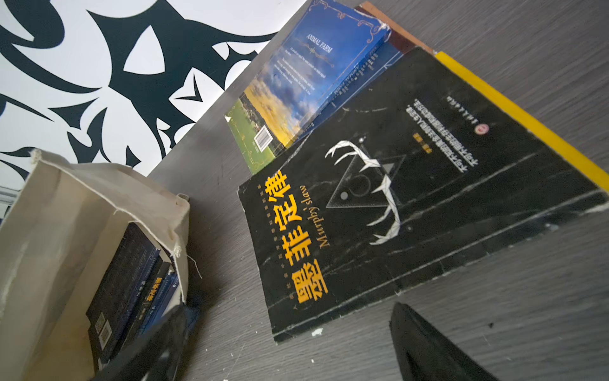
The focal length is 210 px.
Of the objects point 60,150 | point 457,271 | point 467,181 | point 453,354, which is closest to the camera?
point 453,354

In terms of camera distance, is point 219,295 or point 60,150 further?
point 60,150

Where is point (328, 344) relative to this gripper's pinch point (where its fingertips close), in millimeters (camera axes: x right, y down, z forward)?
(31, 78, 96)

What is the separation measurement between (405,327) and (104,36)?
2.064ft

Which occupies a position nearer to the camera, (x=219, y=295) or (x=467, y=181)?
(x=467, y=181)

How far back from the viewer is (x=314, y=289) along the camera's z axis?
0.164 metres

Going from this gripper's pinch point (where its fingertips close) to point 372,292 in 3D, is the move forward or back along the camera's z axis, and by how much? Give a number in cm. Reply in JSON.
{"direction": "forward", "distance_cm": 4.5}

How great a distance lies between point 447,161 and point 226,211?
0.305 m

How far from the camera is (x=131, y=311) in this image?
1.097 ft

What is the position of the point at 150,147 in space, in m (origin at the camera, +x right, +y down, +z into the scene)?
(-0.421, -0.122, 0.628)

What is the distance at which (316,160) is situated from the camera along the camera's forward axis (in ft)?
0.658

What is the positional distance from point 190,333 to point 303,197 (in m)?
0.278

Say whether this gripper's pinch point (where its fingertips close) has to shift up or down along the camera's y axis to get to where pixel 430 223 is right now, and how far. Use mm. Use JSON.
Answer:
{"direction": "up", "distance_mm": 33}

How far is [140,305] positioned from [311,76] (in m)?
0.399

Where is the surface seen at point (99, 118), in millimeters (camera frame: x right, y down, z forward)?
(-492, -174, 538)

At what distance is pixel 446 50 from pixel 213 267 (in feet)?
1.260

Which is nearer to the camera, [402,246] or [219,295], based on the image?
[402,246]

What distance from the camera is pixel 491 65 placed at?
18.3cm

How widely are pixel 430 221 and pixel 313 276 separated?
3.52 inches

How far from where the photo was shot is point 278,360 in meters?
0.218

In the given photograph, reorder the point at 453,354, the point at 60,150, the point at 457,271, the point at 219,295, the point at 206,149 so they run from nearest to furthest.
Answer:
the point at 453,354 < the point at 457,271 < the point at 219,295 < the point at 206,149 < the point at 60,150

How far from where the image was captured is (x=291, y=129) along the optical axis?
10.21 inches

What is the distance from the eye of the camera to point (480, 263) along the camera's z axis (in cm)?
14.7

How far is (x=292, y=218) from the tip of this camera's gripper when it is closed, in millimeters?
105

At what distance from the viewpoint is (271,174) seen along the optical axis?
0.749ft

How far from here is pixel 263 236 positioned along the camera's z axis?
0.210 m

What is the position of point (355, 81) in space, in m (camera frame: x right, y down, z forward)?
(0.066, -0.111, 0.231)
